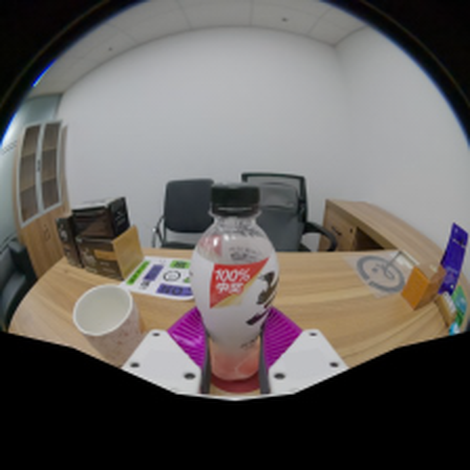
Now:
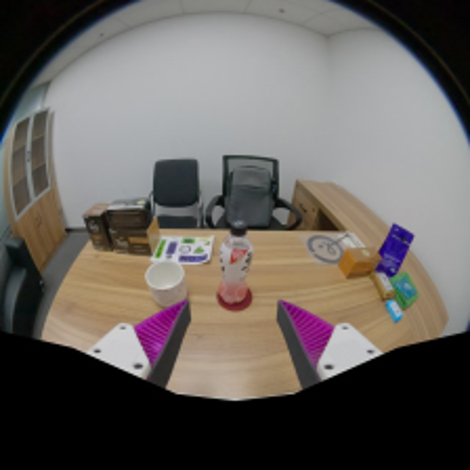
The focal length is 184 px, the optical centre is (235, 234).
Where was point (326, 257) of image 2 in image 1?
[384, 284]
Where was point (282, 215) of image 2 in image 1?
[312, 241]
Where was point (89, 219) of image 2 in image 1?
[59, 223]
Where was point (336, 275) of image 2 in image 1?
[402, 310]
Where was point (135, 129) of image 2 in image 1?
[147, 147]
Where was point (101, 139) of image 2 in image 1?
[113, 157]
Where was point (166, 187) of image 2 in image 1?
[178, 210]
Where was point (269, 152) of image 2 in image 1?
[294, 171]
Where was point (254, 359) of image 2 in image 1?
out of view
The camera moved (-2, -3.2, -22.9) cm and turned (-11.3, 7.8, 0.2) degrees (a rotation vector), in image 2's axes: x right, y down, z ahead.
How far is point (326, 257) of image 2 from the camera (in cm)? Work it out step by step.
Match in image 1: (384, 284)
Lens distortion: too large to triangulate
Depth by eye ≈ 59.6 cm
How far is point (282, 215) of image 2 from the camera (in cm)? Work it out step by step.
Match in image 1: (312, 241)
Lens distortion: too large to triangulate
Depth by eye ≈ 196.0 cm
